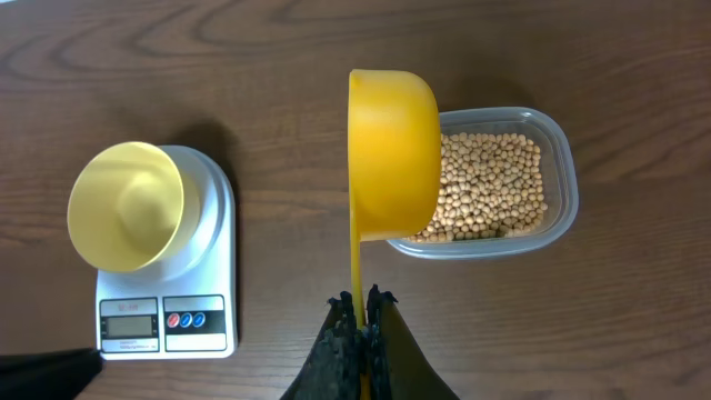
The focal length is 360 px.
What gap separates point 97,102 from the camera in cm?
44.9

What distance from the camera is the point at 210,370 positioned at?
365 millimetres

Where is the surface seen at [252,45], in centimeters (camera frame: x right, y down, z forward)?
(-11.9, -18.3, 43.0)

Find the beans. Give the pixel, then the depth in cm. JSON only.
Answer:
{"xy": [488, 190], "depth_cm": 31.0}

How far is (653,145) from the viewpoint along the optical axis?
1.126ft

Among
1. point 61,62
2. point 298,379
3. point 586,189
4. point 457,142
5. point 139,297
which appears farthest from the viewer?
point 61,62

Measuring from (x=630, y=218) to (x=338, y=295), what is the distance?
284mm

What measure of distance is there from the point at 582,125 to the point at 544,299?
0.577ft

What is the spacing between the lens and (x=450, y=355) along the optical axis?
334 millimetres

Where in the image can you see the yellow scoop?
(391, 156)

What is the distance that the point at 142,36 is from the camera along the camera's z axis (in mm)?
457

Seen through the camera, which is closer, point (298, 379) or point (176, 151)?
point (298, 379)

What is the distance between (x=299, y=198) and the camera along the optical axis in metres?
0.384

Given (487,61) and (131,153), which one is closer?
(131,153)

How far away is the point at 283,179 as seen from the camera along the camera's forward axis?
391mm

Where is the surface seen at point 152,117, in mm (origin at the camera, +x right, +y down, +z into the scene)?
(-240, -98, 432)

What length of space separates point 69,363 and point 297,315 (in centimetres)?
18.2

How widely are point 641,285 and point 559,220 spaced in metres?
0.124

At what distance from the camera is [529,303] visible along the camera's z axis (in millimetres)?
331
